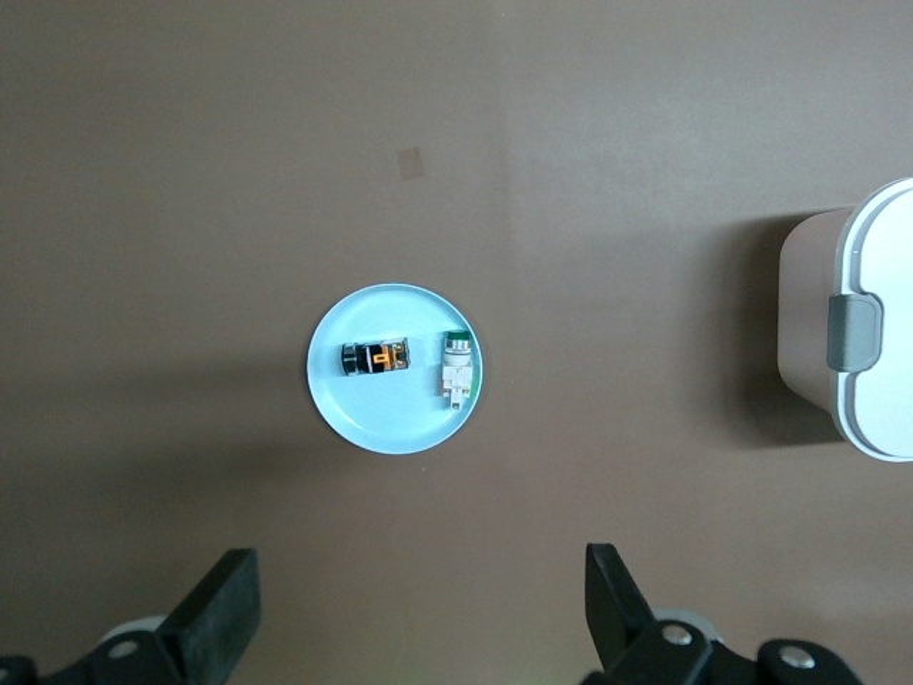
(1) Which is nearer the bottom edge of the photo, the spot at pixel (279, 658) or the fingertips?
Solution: The spot at pixel (279, 658).
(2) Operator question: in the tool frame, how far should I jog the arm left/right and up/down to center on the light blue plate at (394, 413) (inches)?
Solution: Left by 2.5 inches, down by 1.9 inches.
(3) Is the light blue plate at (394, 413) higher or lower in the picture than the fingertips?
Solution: Higher.
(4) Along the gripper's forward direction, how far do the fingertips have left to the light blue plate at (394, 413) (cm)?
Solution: About 44.2 centimeters.
